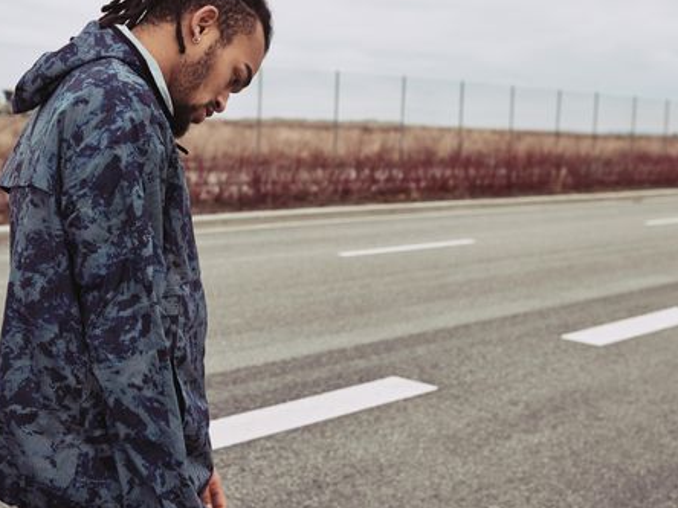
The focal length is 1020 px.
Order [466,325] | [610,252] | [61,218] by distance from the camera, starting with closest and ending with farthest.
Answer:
1. [61,218]
2. [466,325]
3. [610,252]

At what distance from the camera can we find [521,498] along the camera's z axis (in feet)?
14.9

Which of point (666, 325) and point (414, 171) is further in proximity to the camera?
point (414, 171)

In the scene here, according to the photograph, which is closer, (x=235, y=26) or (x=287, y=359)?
(x=235, y=26)

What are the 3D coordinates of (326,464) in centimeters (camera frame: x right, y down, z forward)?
(-6, 100, 485)

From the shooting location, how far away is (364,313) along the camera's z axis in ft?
28.1

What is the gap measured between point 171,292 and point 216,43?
0.44 metres

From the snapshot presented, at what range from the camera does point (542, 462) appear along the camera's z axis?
5.03 meters

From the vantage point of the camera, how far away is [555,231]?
16.0m

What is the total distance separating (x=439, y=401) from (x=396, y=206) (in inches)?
512

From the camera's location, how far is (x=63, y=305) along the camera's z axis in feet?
5.17

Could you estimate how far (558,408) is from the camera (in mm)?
6020

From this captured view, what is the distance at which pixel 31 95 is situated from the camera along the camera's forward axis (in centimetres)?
170

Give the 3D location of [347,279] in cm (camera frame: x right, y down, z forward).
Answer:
(8, 26, 1031)

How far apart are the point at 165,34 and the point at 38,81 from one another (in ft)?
0.78

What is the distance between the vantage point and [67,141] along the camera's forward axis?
155cm

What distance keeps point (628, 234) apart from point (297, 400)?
36.2ft

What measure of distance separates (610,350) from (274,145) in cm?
2462

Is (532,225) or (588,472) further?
(532,225)

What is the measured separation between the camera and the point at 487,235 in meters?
15.0

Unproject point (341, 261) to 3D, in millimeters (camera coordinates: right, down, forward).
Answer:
(22, 87, 11657)

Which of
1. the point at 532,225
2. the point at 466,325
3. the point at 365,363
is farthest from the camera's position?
the point at 532,225

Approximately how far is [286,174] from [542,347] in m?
11.2
